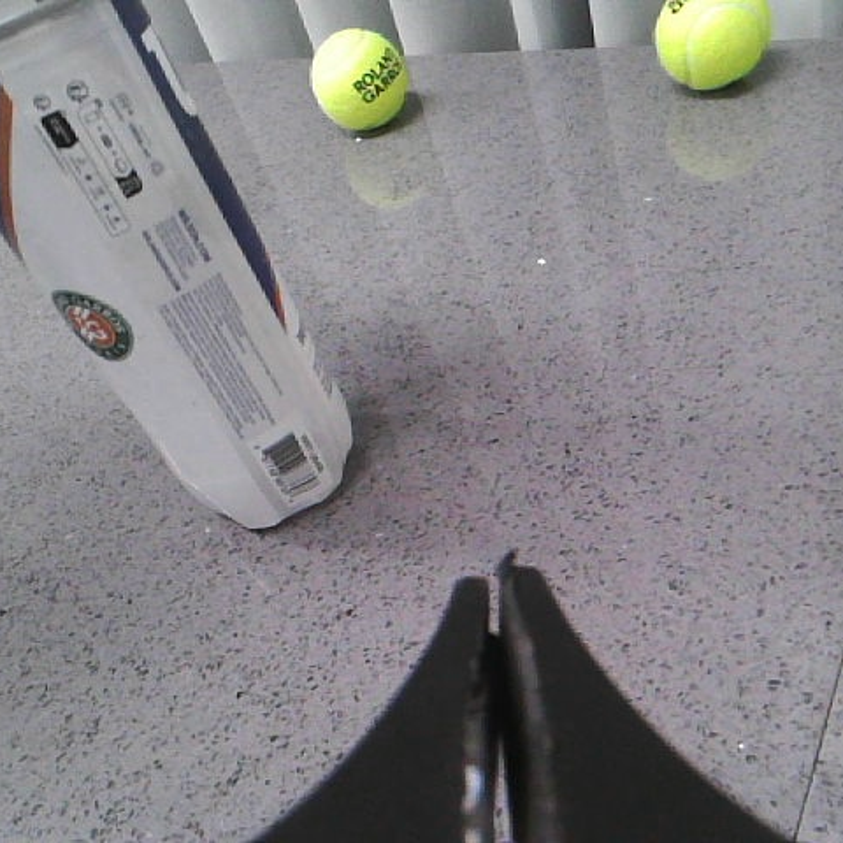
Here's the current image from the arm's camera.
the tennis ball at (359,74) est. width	6.5 centimeters.
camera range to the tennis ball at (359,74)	58.3 centimeters.
